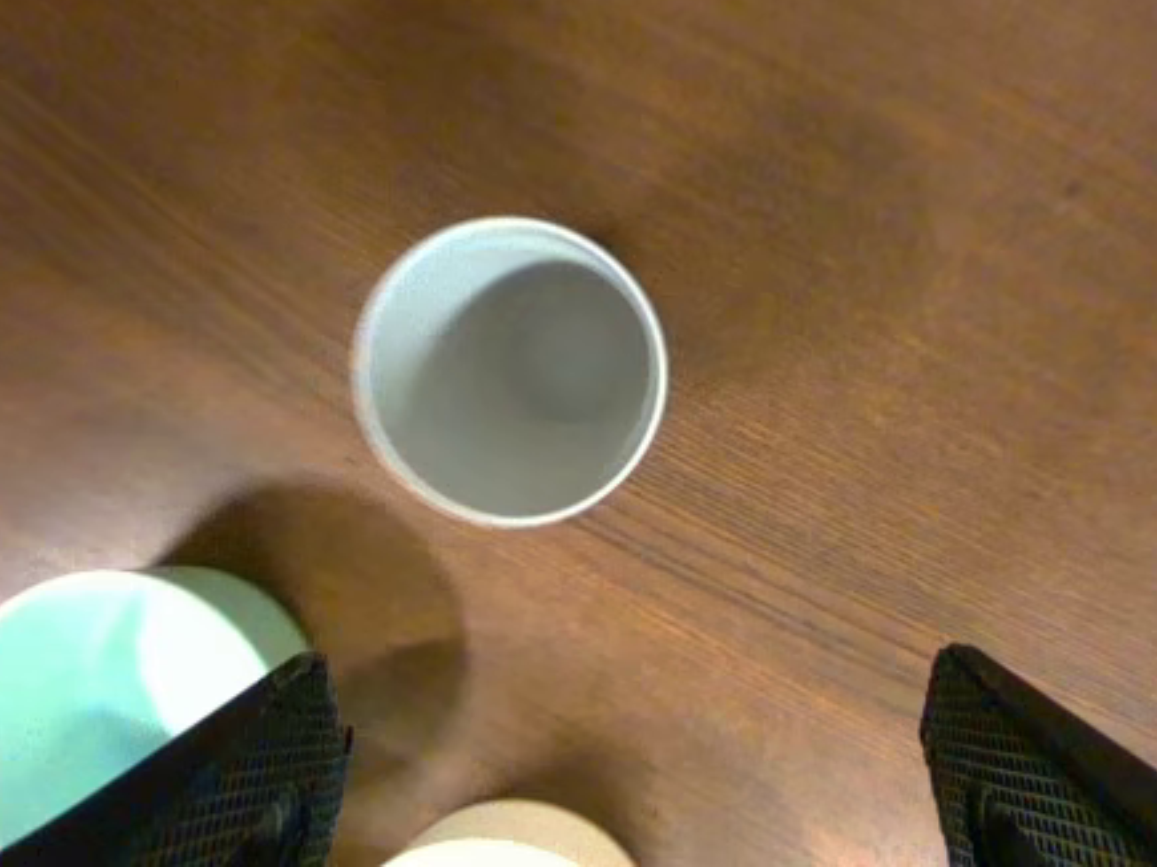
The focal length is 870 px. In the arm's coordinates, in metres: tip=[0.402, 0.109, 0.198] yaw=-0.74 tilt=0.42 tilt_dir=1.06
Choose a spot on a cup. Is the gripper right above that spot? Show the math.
Cup: at (113, 655)
Spot straight below the gripper: (700, 459)
Error right in the picture ≈ -0.223 m
Error up in the picture ≈ -0.079 m
Picture right, in the arm's axes = (cos(yaw), sin(yaw)) = (cos(-0.74), sin(-0.74)) = (0.738, -0.674)
Picture up, in the arm's axes = (-sin(yaw), cos(yaw)) = (0.674, 0.738)
Move = error right × picture right + error up × picture up = -0.223 × (0.738, -0.674) + (-0.079) × (0.674, 0.738) = (-0.218, 0.092) m
New position = tip + move = (0.402, 0.109) + (-0.218, 0.092) = (0.184, 0.201) m
Length of the move = √((-0.218)² + 0.092²) = 0.237 m
Lined up (within 0.02 m)? 0.237 ≥ 0.02, so no
